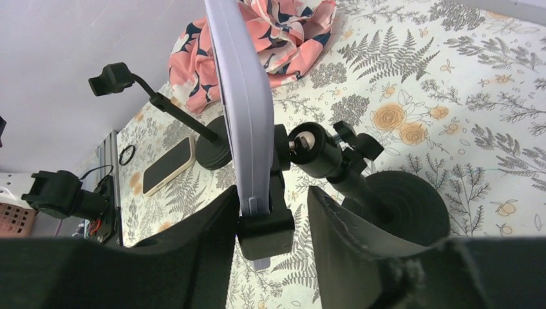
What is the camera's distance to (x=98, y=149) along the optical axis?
0.864 metres

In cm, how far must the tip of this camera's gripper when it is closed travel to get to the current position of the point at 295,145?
4.1

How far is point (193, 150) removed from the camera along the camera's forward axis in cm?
56.3

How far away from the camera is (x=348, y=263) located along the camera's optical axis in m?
0.072

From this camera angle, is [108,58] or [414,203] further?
[108,58]

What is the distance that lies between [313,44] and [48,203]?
589 millimetres

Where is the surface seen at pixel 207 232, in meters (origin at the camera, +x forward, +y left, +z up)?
(0.084, 0.021, -0.023)

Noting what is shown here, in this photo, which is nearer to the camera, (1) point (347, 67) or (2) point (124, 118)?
(1) point (347, 67)

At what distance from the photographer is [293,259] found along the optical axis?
348 mm

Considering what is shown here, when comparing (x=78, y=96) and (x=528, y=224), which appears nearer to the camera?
(x=528, y=224)

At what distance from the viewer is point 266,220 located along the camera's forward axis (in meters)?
0.118

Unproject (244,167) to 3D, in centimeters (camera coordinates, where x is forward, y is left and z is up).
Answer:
(9.5, 1.0, -0.3)

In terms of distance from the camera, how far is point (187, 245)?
7.1 cm

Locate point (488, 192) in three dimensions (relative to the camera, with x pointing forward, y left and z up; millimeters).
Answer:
(266, -206, -33)

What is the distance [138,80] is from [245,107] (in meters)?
0.391

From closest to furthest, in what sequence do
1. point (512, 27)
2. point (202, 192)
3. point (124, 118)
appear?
1. point (512, 27)
2. point (202, 192)
3. point (124, 118)

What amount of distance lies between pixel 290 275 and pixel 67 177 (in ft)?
1.730

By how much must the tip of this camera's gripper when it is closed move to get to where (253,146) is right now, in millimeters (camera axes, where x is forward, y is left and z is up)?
(-62, 6, 22)

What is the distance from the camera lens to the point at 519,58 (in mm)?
303

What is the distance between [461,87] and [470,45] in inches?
2.52

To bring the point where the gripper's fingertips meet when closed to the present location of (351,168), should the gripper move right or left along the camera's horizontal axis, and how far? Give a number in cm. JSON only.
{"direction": "right", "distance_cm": 5.4}

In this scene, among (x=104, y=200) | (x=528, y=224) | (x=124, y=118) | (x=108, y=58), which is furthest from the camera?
(x=124, y=118)

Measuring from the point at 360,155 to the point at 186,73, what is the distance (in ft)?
1.799

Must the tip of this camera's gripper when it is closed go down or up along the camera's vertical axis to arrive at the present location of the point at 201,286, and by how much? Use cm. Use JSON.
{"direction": "down", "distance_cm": 1.7}

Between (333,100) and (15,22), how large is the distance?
73.8cm

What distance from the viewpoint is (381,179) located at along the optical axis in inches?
12.57

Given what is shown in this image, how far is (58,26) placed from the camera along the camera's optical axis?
0.658 metres
